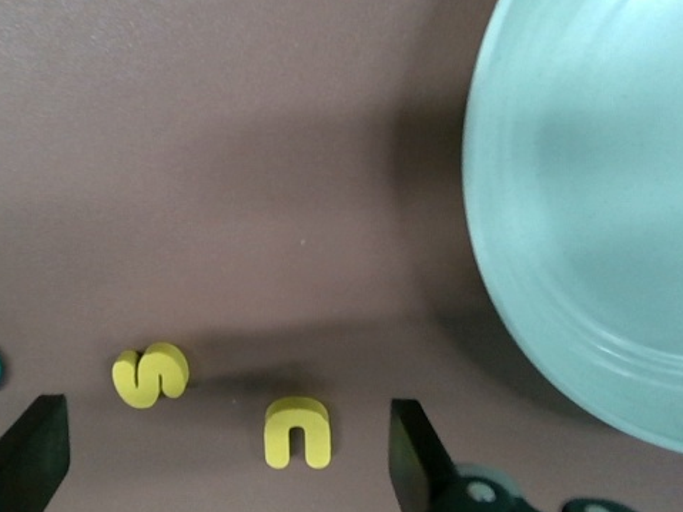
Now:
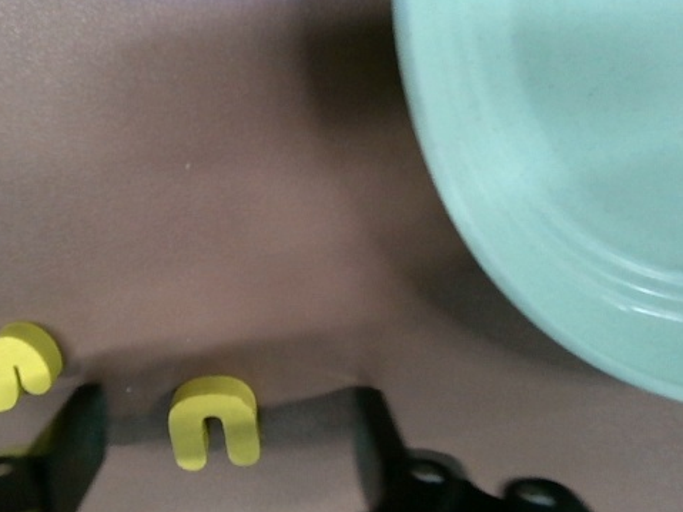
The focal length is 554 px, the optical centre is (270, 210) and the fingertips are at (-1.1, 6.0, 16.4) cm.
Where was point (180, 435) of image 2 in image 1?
[271, 440]
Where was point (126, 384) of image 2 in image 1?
[233, 397]
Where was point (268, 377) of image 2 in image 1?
[341, 400]
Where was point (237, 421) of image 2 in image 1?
[316, 432]
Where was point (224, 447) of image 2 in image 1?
[303, 452]
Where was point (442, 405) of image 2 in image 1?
[470, 435]
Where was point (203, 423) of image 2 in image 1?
[289, 432]
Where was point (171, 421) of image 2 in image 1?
[266, 428]
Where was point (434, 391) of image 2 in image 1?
[464, 423]
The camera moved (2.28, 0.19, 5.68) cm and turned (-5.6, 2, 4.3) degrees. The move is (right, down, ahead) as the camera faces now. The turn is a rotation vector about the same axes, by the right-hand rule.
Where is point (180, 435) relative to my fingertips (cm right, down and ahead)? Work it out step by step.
Same point in image 1: (271, 440)
Lens distortion: small
Without the rotation = (271, 440) rotated by (5.6, -2, -4.3) degrees = (267, 379)
Disparity in x = 267 − 180 = 87 px
Pixels from centre = 267 − 270 = -3 px
Depth = (focal length × move right − pixels from centre × move ahead) ÷ disparity = (554 × 2.28 − (-3) × 5.68) ÷ 87 = (1263.12 − (-17.04)) ÷ 87 = 1280.16 ÷ 87 = 14.7 cm
Right of the camera = (x − centre x) × depth ÷ focal length = (180 − 270) × 14.7 ÷ 554 = -2.4 cm
Down from the camera = (y − centre y) × depth ÷ focal length = (435 − 210) × 14.7 ÷ 554 = 6.0 cm
From the fingertips = (right, down, depth) − fingertips = (-2.4, 6.0, 14.7) − (-1.1, 6.0, 16.4) = (-1.3, 0.0, -1.7) cm
Between the fingers? yes
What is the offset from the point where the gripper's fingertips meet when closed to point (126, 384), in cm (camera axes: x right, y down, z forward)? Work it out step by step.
Same point in image 1: (233, 397)
Lens distortion: small
Without the rotation = (233, 397) rotated by (5.6, -2, -4.3) degrees = (227, 342)
Disparity in x = 227 − 126 = 101 px
Pixels from centre = 227 − 270 = -43 px
Depth = (focal length × move right − pixels from centre × move ahead) ÷ disparity = (554 × 2.28 − (-43) × 5.68) ÷ 101 = (1263.12 − (-244.24)) ÷ 101 = 1507.36 ÷ 101 = 14.9 cm
Right of the camera = (x − centre x) × depth ÷ focal length = (126 − 270) × 14.9 ÷ 554 = -3.9 cm
Down from the camera = (y − centre y) × depth ÷ focal length = (384 − 210) × 14.9 ÷ 554 = 4.7 cm
From the fingertips = (right, down, depth) − fingertips = (-3.9, 4.7, 14.9) − (-1.1, 6.0, 16.4) = (-2.8, -1.3, -1.5) cm
Between the fingers? maybe
